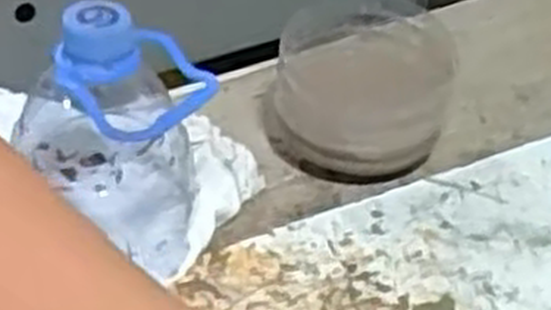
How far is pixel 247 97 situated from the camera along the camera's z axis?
0.68m

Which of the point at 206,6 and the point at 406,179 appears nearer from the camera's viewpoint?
the point at 406,179

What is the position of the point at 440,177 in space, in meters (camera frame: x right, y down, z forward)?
(0.093, 0.012, 0.609)

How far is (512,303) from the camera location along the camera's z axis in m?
0.53

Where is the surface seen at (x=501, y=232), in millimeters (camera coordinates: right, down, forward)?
(120, 41, 573)

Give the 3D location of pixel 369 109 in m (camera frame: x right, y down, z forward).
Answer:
(0.052, -0.025, 0.597)

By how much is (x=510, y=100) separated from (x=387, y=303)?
0.23m

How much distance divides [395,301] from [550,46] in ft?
0.93

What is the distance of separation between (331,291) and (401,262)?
4.3 centimetres

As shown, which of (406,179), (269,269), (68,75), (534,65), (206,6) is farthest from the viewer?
(206,6)

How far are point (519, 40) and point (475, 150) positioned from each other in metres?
0.14

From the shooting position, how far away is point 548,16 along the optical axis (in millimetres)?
770

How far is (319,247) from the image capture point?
564mm

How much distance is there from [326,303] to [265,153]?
5.30 inches

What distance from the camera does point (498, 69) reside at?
71.7 cm

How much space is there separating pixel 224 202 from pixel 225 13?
1155 mm

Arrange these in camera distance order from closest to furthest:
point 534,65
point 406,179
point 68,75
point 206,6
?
1. point 68,75
2. point 406,179
3. point 534,65
4. point 206,6

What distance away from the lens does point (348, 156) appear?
60.3 centimetres

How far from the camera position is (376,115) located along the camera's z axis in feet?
1.96

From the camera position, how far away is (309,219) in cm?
58.2

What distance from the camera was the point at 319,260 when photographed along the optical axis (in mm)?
557

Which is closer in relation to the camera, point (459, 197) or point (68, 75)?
point (68, 75)
